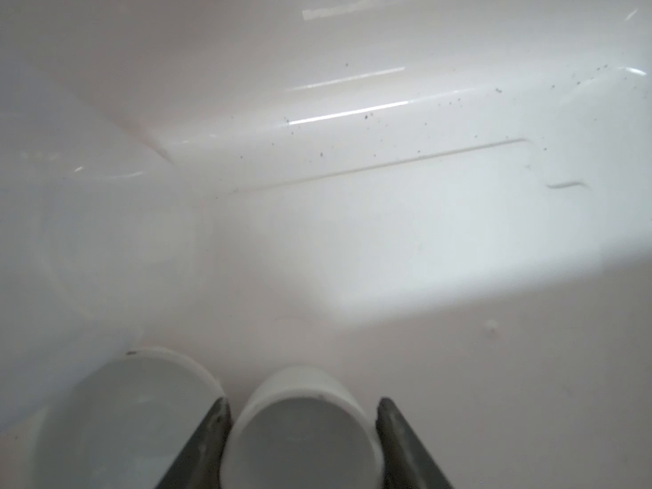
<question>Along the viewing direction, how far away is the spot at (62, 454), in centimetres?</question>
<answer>Its depth is about 10.9 centimetres.</answer>
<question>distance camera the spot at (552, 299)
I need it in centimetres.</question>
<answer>It's roughly 12.9 centimetres from the lens.</answer>
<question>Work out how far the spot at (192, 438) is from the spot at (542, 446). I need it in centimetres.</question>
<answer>About 13.8 centimetres apart.</answer>
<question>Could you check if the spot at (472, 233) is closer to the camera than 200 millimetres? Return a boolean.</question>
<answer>true</answer>
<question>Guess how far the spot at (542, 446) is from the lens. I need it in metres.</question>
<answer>That's 0.130 metres.</answer>
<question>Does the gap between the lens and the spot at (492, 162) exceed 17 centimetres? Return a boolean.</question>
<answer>false</answer>
